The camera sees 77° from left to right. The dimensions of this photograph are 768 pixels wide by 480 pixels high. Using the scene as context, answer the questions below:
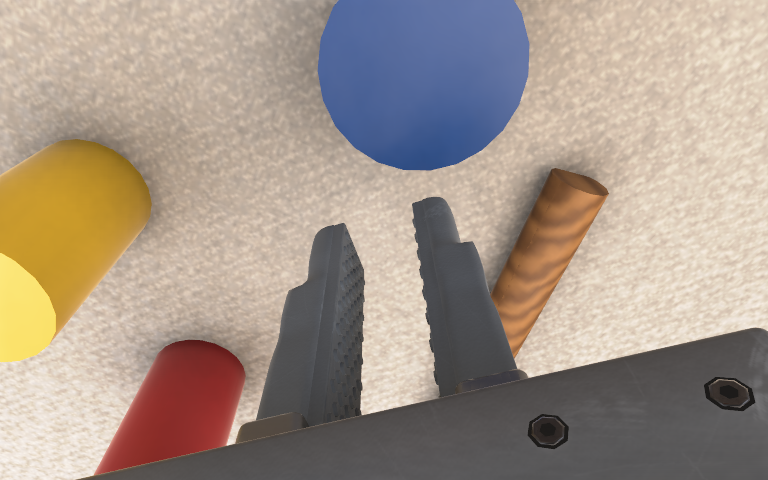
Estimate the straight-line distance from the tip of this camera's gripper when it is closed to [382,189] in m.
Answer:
0.039

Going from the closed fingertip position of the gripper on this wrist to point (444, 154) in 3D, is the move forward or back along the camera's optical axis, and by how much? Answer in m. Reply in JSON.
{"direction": "back", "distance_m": 0.044}

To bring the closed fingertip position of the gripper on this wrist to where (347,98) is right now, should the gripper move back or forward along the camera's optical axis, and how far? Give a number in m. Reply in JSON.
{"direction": "back", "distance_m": 0.051}

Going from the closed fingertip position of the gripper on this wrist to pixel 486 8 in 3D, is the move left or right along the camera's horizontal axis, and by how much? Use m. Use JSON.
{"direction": "right", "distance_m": 0.019}

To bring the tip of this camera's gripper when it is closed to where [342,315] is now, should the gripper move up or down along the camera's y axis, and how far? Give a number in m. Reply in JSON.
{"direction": "down", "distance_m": 0.019}

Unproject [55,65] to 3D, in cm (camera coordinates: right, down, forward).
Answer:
(-11.0, -5.8, 16.3)

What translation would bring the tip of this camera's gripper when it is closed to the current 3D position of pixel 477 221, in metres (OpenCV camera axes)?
(0.037, -0.007, 0.042)

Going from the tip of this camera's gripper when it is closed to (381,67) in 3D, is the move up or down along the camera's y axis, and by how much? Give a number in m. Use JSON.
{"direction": "up", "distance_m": 0.035}

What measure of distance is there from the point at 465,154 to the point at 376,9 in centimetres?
3.6

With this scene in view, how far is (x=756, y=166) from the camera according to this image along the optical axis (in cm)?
18.6

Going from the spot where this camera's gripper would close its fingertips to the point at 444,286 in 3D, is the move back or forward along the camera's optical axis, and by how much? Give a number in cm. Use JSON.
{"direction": "back", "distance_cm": 4.7}

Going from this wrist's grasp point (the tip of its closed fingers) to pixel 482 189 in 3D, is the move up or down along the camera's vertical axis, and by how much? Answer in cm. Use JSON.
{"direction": "up", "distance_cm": 1.9}

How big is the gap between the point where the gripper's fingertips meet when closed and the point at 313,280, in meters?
0.036

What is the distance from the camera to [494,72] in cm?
10.1

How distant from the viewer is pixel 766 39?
6.39 inches

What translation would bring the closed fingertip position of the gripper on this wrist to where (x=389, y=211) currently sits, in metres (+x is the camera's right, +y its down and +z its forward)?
(0.001, -0.011, 0.039)

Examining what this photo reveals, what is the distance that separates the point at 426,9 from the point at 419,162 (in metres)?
0.032

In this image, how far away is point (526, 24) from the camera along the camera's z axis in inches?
6.25

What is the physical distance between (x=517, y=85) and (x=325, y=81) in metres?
0.041

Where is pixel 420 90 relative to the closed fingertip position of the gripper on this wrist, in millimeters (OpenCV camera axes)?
(7, -31, -51)
